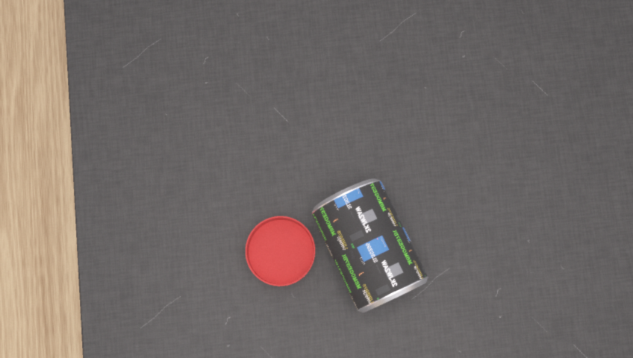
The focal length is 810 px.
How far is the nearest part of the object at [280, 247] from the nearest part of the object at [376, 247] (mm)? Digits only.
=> 13
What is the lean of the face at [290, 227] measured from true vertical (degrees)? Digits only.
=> 90
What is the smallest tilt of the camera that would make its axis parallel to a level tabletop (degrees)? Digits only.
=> 80
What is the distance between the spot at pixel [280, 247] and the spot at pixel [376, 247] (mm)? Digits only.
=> 115
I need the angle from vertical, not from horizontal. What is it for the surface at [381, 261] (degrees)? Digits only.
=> 89
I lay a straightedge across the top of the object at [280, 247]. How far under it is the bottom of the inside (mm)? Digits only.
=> 13
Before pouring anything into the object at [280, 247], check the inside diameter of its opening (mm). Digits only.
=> 66
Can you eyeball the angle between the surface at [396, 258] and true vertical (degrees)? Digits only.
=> 67
